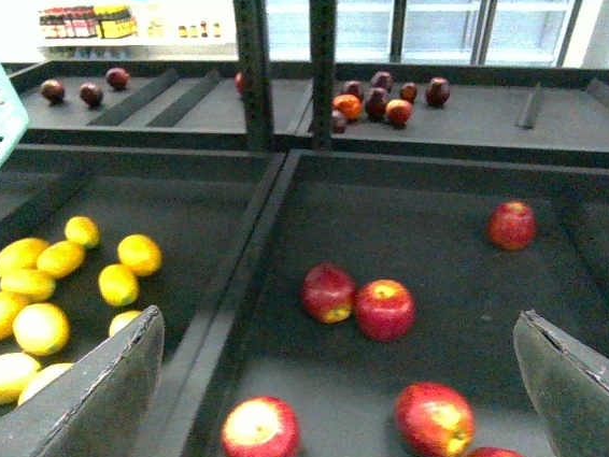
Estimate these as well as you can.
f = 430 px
Query: Would you say the apples at (383, 310) or the surface at (377, 109) is farther from the camera?
Result: The surface at (377, 109), by depth.
Query: Would you say the surface at (376, 357) or the surface at (141, 273) is farther from the camera?
Result: The surface at (141, 273), by depth.
Query: Would you say the surface at (402, 323) or the surface at (528, 225) is farther from the camera?
Result: The surface at (528, 225), by depth.
Query: Would you say the surface at (289, 382) or the surface at (110, 262) is farther from the camera?
Result: The surface at (110, 262), by depth.
Query: What's the length of the vector from the surface at (377, 109) to the apples at (383, 310) in inches?
Result: Close to 32.1 in.
